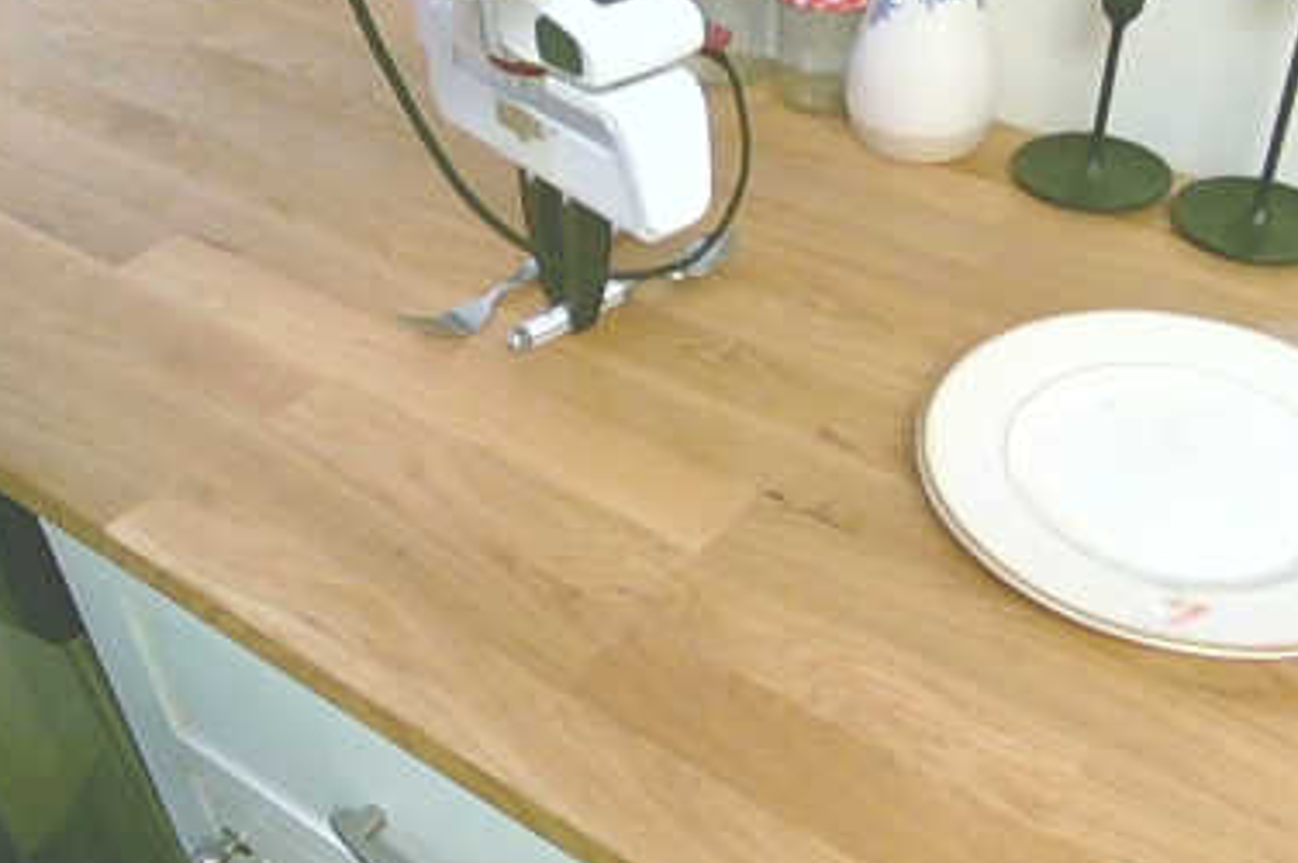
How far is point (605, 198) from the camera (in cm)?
65.3
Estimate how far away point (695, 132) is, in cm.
62.5
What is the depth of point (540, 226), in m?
0.733
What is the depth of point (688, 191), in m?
0.635
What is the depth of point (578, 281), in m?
0.729
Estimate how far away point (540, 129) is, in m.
0.673
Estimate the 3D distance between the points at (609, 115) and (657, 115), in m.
0.022
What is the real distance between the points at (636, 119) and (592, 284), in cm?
15.2
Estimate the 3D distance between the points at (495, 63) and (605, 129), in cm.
6.8
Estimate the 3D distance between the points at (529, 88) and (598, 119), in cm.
5.7
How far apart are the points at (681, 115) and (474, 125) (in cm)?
15.8
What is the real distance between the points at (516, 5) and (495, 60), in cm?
5.2
